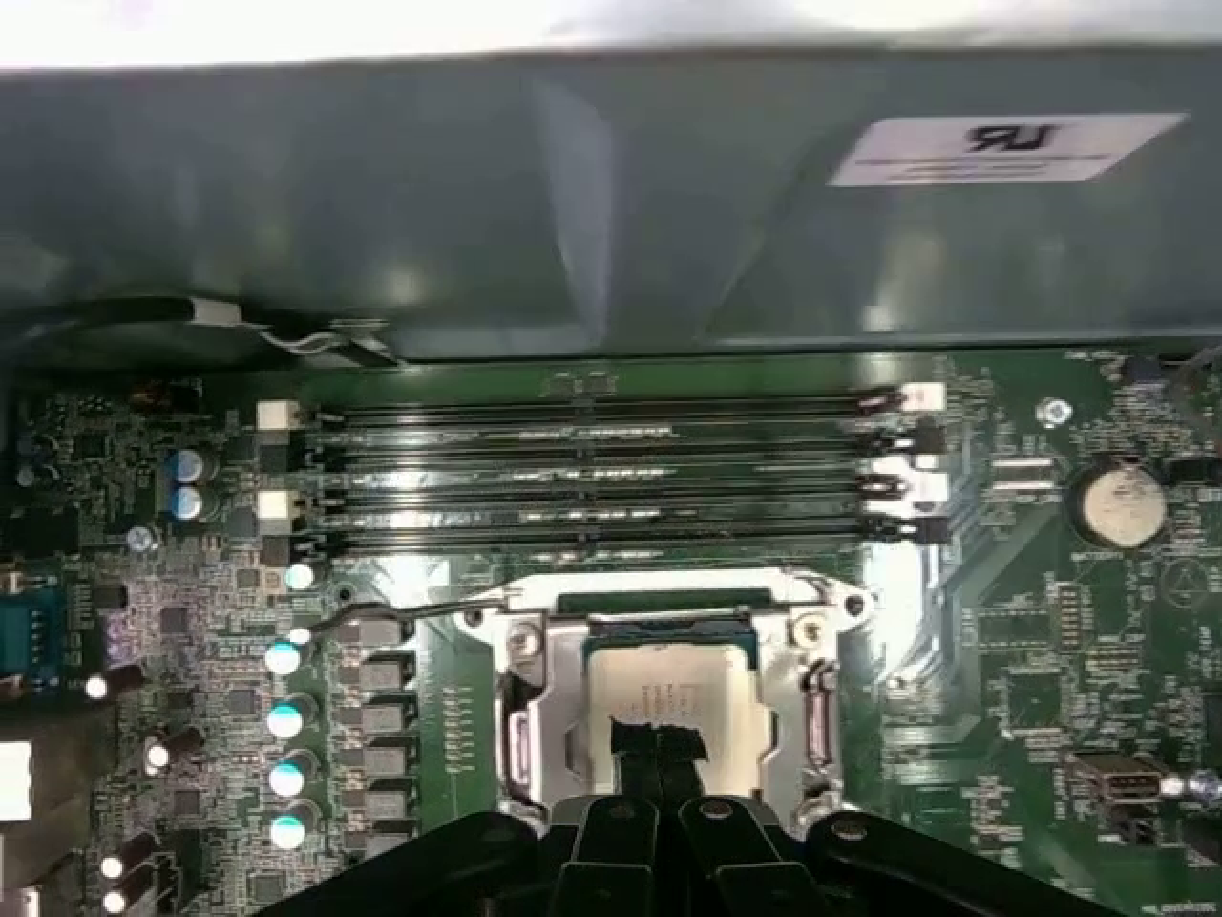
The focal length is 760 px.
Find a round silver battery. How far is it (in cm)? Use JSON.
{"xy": [1117, 503], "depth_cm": 18.4}
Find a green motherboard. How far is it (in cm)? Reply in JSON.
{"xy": [1011, 650], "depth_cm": 19.0}
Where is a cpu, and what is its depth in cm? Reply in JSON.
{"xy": [669, 686], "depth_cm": 18.0}
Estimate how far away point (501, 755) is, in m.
0.182
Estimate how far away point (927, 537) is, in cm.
17.3
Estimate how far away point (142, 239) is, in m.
0.108
